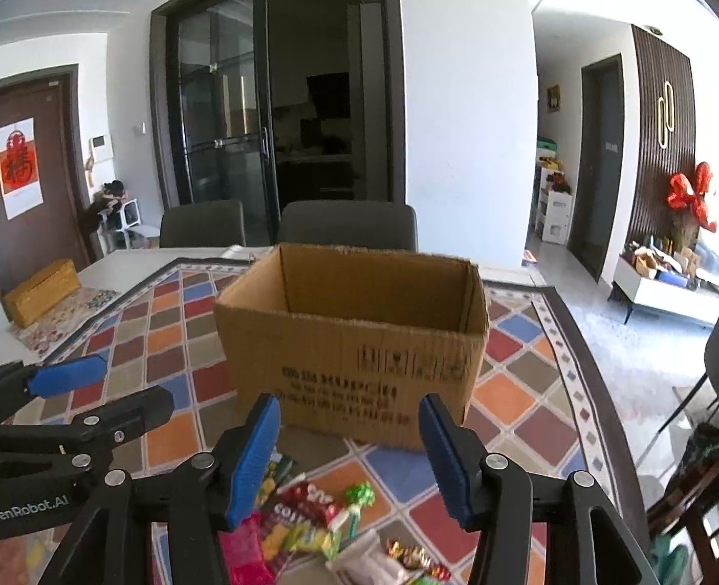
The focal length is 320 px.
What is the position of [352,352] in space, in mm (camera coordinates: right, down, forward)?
(-5, 45, 232)

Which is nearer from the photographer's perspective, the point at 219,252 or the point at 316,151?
the point at 219,252

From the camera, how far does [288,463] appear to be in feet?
0.86

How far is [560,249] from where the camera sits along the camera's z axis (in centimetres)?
294.8

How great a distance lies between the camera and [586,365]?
0.37 metres

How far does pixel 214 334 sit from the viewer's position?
47.3 cm

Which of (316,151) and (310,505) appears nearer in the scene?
(310,505)

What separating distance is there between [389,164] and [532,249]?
2.25m

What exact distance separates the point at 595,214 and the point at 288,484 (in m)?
3.51

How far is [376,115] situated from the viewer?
1.41 metres

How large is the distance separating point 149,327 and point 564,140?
13.511ft

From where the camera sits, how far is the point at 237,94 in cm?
145.3

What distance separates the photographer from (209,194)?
1812 mm

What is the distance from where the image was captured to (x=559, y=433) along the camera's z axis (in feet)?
0.92

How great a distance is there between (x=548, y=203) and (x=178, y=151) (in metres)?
3.49

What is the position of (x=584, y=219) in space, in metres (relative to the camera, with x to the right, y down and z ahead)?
(2.453, -0.841, 2.751)

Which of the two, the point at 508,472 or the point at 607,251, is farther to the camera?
the point at 607,251

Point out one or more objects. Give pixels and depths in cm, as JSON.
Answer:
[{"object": "green lollipops", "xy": [360, 498], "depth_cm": 22.3}, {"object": "white packet", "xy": [375, 572], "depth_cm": 15.8}]
